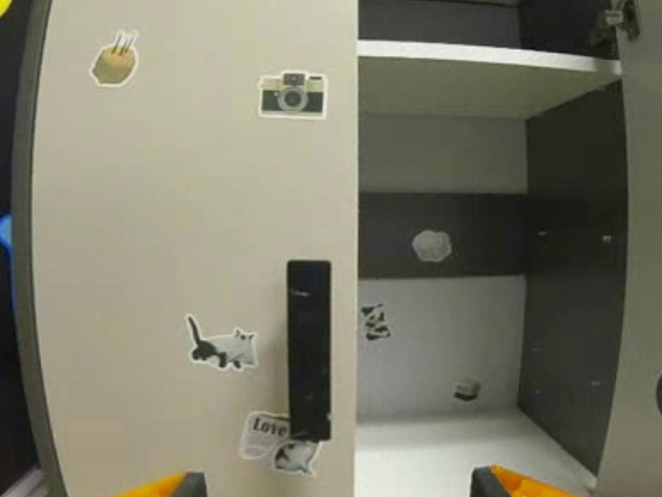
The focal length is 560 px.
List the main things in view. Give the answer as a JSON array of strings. ["cabinet door", "door handle", "camera sticker", "cat sticker", "sticker with the word Love", "other small stickers", "open cabinet compartment", "shelf", "door hinge", "gripper fingers"]
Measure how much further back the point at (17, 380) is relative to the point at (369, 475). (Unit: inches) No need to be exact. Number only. 9
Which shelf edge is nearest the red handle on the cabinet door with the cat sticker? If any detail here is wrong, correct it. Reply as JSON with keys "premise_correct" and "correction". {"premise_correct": false, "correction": "The handle on that cabinet door is black, not red."}
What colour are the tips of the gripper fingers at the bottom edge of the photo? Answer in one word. Orange
